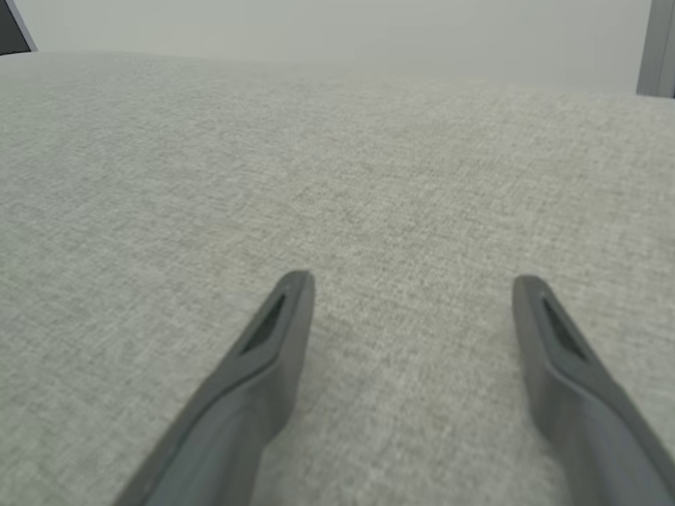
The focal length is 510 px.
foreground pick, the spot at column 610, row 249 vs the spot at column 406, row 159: spot at column 610, row 249
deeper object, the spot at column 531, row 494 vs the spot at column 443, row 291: spot at column 443, row 291
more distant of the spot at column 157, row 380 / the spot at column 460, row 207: spot at column 460, row 207
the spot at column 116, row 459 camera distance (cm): 9.9
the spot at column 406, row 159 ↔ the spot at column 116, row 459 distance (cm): 11.7
